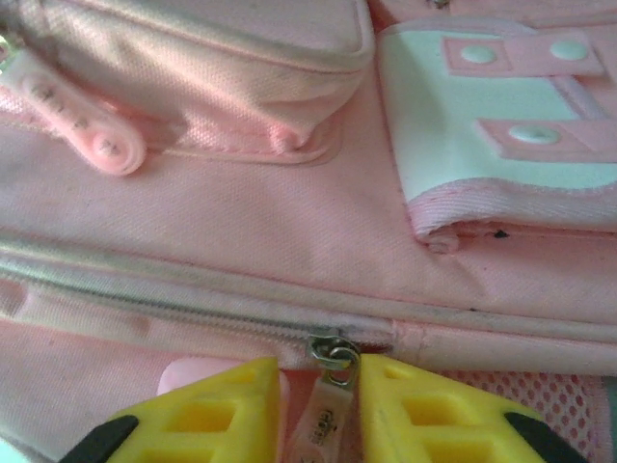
Should the hand be moved left or right to match up with the ribbed pink strap at column 562, row 53? Reply in plain English. Relative to my fingers, the ribbed pink strap at column 562, row 53 is on my right.
Looking through the gripper camera, what's the vertical distance between the gripper's aim line and the ribbed pink strap at column 562, row 53? Reply in plain English. For the arm to point straight at the ribbed pink strap at column 562, row 53, its up/down shift in the gripper's own frame is 0.070 m up.
Would the hand remain short of the ribbed pink strap at column 562, row 53 following a 0.1 m forward move along its axis? Answer yes or no. no
